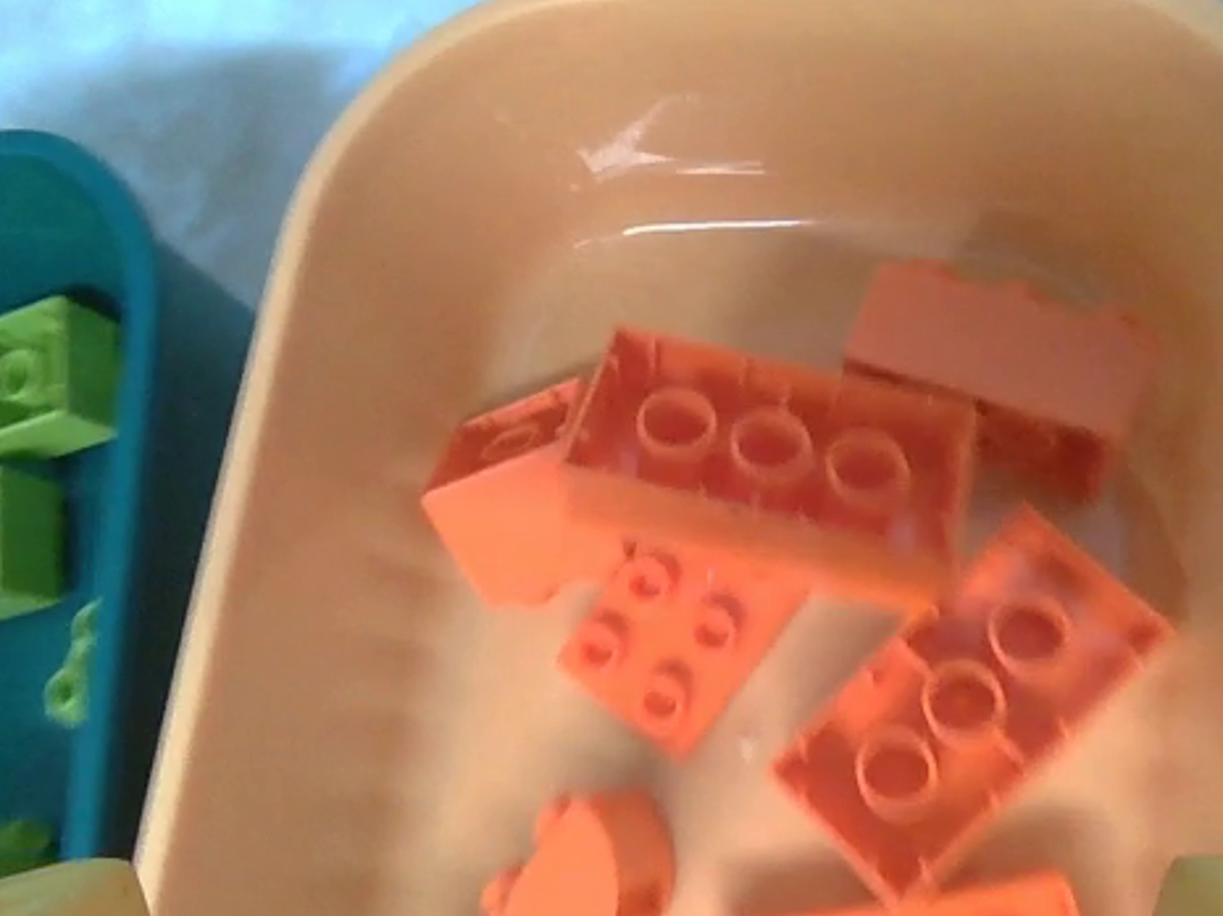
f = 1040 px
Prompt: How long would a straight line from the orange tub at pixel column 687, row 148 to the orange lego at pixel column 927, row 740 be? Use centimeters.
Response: approx. 12.0 cm

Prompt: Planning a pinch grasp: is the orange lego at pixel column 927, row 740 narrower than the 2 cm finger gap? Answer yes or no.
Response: no

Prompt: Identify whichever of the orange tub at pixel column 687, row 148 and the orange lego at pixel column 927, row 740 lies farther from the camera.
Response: the orange tub

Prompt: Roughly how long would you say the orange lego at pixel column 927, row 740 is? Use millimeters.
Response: approx. 64 mm

